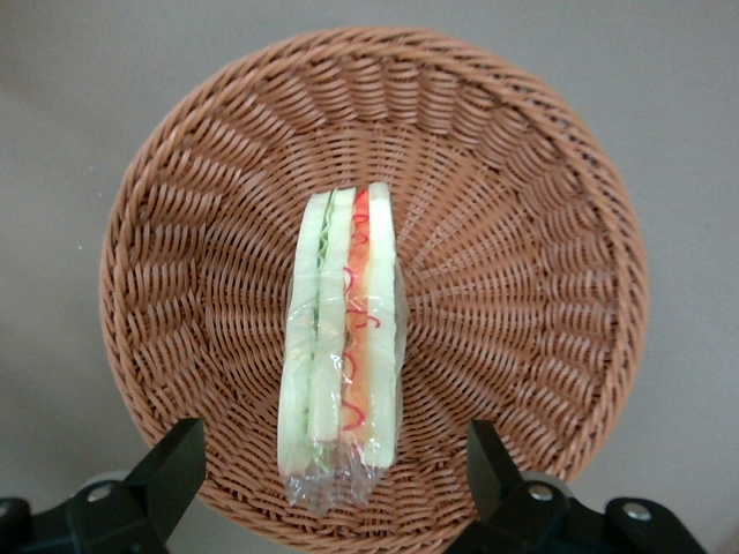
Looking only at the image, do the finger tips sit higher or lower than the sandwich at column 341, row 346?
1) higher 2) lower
2
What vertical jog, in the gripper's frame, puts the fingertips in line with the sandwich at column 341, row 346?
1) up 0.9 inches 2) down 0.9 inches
1
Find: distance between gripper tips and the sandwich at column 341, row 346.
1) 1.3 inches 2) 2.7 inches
1
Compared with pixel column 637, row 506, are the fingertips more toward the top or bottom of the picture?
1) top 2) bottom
1
